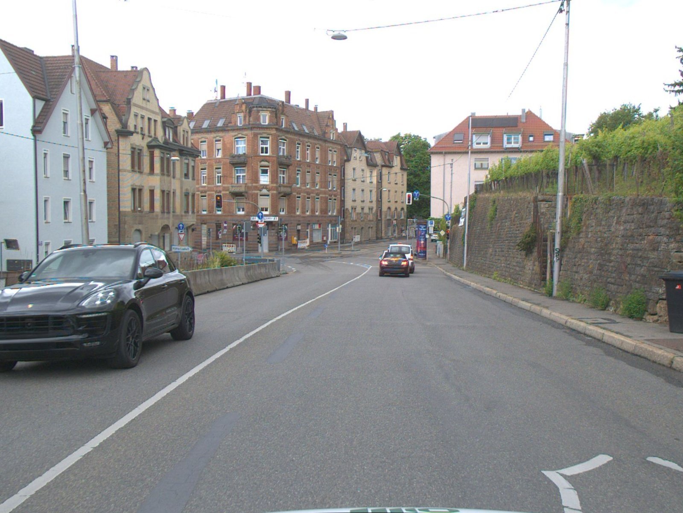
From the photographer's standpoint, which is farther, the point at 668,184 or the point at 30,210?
the point at 30,210

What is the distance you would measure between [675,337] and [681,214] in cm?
228

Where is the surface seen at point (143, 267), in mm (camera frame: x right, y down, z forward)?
(-3215, 171, 11334)

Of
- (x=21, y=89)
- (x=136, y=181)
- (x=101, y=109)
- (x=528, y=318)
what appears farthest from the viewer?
(x=136, y=181)

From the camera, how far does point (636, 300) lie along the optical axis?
1432 cm

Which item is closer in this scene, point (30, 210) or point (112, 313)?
point (112, 313)

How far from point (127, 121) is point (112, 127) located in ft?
4.30

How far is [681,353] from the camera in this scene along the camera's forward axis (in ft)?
32.4

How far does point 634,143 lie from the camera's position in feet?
77.9

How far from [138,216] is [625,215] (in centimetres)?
5006

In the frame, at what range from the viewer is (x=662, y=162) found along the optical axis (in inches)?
578

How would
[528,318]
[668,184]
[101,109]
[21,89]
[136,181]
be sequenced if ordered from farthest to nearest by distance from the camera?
[136,181] > [101,109] > [21,89] > [528,318] > [668,184]

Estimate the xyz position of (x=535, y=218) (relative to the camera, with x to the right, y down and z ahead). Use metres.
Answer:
(7.43, -1.38, 26.12)

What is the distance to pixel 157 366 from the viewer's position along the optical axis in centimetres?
931

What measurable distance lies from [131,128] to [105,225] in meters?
8.48

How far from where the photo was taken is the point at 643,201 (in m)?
15.4

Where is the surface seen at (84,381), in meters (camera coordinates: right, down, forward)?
(-3.06, 1.42, 8.35)

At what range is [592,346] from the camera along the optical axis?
11.8 metres

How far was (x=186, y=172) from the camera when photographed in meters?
70.6

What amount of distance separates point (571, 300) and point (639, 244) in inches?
157

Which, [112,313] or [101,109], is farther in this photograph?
[101,109]

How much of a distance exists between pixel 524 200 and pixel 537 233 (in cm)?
479

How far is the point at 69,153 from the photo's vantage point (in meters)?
48.5
